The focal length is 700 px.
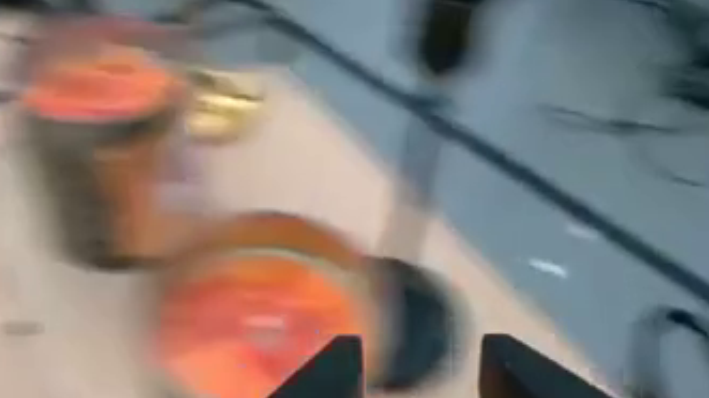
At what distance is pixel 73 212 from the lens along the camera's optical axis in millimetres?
289

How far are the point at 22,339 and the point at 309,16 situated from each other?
2.09 metres

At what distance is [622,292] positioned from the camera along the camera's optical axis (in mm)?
1663

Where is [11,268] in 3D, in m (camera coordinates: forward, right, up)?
(0.489, -0.244, -0.050)

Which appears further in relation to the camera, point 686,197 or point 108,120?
point 686,197

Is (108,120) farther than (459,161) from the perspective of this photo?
No

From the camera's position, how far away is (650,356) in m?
1.53

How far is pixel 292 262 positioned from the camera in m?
0.23

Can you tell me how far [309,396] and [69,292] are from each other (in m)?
0.45

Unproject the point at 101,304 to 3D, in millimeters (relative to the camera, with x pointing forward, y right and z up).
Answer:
(475, -175, -74)

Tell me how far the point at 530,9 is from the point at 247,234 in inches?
100.59

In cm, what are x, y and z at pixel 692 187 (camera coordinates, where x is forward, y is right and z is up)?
(197.2, 96.2, 3.2)

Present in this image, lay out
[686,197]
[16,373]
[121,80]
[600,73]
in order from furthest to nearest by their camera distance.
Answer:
[600,73] → [686,197] → [16,373] → [121,80]

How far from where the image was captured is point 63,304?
47.2 centimetres

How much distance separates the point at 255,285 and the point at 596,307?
1538 mm

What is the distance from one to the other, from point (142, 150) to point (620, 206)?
5.881 feet

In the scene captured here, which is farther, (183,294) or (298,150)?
(298,150)

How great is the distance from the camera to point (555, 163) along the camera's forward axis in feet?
6.51

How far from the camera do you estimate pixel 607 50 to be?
8.012ft

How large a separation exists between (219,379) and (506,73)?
2193mm

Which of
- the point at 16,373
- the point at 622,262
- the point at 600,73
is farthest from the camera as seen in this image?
the point at 600,73

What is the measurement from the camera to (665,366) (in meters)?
1.50

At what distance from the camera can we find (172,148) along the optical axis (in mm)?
292
